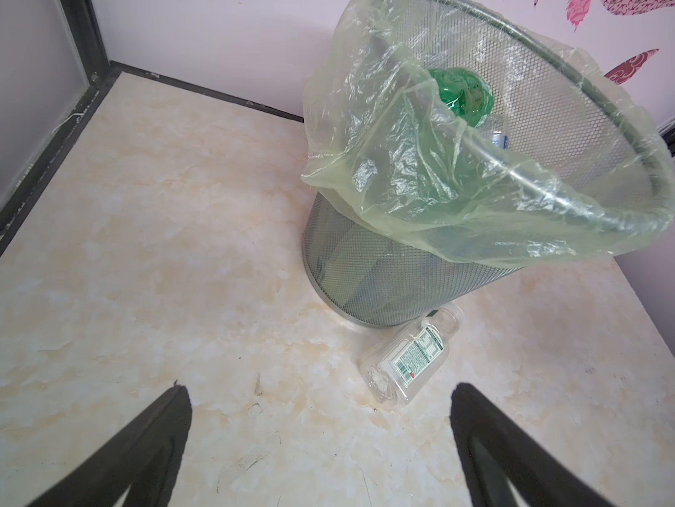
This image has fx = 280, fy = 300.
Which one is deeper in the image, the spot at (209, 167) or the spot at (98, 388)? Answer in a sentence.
The spot at (209, 167) lies farther out.

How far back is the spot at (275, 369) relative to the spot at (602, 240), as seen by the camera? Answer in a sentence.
I'd say 0.160 m.

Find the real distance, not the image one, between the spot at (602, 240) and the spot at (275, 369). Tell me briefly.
Roughly 0.303 m.

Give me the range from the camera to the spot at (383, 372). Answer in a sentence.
Its depth is about 0.316 m.

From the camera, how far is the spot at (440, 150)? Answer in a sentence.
I'd estimate 0.154 m.

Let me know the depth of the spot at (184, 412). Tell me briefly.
Somewhere near 0.091 m.

